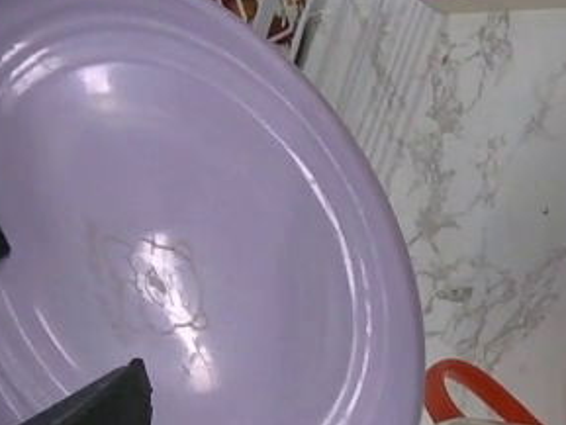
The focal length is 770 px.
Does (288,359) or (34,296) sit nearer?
(288,359)

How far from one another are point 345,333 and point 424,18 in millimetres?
355

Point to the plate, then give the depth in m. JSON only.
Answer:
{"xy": [143, 255], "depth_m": 0.246}

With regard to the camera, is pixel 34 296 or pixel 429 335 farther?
pixel 429 335

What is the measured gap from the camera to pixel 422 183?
475mm

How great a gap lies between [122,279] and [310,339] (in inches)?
2.82

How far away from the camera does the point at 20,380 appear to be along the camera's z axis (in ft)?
0.930

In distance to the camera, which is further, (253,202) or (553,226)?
(553,226)

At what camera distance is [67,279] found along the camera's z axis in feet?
0.876

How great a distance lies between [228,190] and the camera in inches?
8.60

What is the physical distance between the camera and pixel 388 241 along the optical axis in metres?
0.183

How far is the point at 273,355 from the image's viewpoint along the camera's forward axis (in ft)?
0.743

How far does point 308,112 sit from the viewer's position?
0.601 ft

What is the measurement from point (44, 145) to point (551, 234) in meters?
0.259

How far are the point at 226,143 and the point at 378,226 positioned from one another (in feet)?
0.172

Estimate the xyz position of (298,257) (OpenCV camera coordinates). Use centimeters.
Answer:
(0.5, 1.3, 21.0)

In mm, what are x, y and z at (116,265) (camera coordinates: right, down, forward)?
(-53, 17, 253)

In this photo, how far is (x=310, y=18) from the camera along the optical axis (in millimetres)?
616
